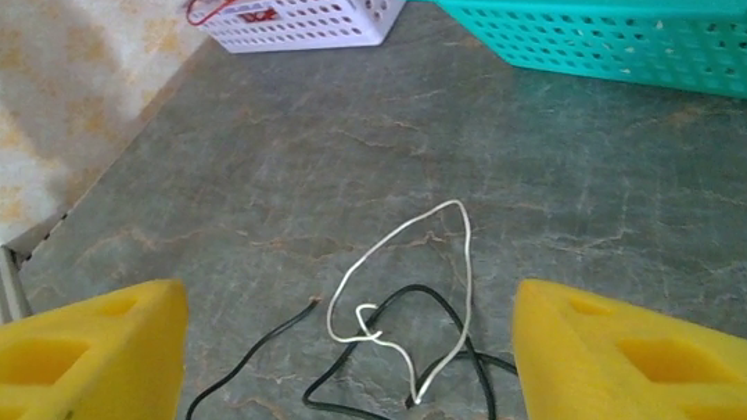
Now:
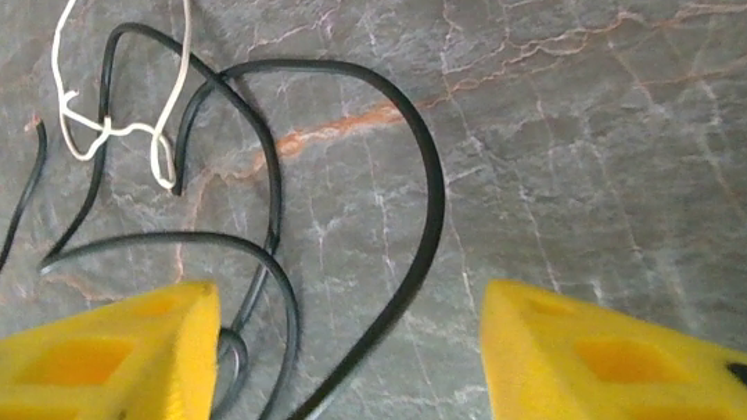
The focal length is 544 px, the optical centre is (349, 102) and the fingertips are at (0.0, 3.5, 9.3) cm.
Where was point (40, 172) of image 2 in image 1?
[292, 325]
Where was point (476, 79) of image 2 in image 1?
out of view
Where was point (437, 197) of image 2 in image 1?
out of view
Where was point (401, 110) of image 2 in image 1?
out of view
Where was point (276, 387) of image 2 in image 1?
out of view
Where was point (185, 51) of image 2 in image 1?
[466, 331]
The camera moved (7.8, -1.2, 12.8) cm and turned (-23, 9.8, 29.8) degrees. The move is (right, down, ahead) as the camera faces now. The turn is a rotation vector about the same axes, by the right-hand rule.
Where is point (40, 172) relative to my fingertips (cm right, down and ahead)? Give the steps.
In image 1: (292, 325)
Lens distortion: small
With the camera's turn undone = (292, 325) rotated by (23, -9.8, -29.8) degrees = (265, 127)
Disparity in x = 265 - 40 = 225 px
Pixels from centre = 265 - 349 = -84 px
Depth = (focal length * move right - pixels from centre * move ahead) / disparity = (544 * 7.8 - (-84) * 12.8) / 225 = (4243.2 - (-1075.2)) / 225 = 5318.4 / 225 = 23.6 cm
Right of the camera = (x - centre x) * depth / focal length = (40 - 349) * 23.6 / 544 = -13.4 cm
Down from the camera = (y - centre y) * depth / focal length = (172 - 102) * 23.6 / 544 = 3.0 cm
Offset = (right, down, depth) - fingertips = (-13.4, 3.0, 23.6) - (0.0, 3.5, 9.3) = (-13.4, -0.5, 14.3) cm
Between the fingers? no
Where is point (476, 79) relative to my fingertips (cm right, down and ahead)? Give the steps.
In image 1: out of view, so can't triangulate
Depth by eye ~ 11.7 cm
Right of the camera = (x - centre x) * depth / focal length = (476 - 349) * 11.7 / 544 = 2.7 cm
Down from the camera = (y - centre y) * depth / focal length = (79 - 102) * 11.7 / 544 = -0.5 cm
Offset = (right, down, depth) - fingertips = (2.7, -0.5, 11.7) - (0.0, 3.5, 9.3) = (2.7, -4.0, 2.4) cm
Between the fingers? no
